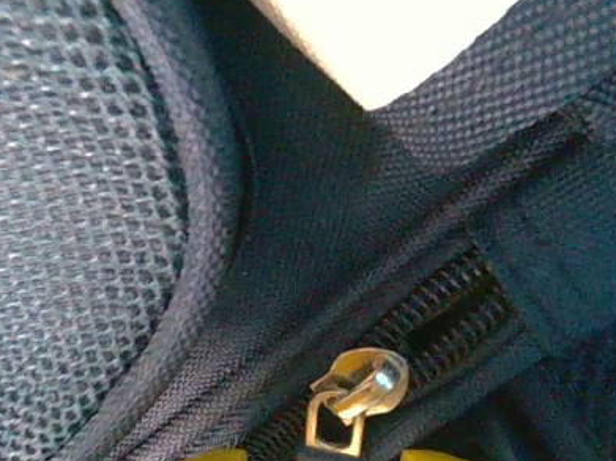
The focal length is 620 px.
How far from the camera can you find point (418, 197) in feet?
0.268

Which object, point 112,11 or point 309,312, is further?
point 309,312

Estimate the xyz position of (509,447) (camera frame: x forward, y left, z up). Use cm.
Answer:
(9.0, -3.0, -3.2)

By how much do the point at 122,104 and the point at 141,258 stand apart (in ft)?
0.062

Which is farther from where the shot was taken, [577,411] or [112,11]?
[577,411]

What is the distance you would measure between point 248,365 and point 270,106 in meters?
0.038

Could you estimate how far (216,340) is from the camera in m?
0.092

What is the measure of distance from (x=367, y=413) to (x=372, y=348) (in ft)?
0.034

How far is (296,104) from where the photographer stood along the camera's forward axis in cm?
8.2

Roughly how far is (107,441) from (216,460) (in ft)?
0.055

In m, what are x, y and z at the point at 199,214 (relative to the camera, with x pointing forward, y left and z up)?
(0.076, 0.013, 0.002)

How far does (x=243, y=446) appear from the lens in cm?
9.6

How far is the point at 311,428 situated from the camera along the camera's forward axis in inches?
3.60

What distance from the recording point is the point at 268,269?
0.089 metres

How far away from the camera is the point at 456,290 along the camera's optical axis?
84 millimetres

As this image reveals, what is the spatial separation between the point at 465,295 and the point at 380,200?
0.059ft

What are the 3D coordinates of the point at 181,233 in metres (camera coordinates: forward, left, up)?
(0.077, 0.016, 0.000)

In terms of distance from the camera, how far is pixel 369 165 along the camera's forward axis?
0.267ft

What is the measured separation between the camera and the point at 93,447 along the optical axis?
0.087 m
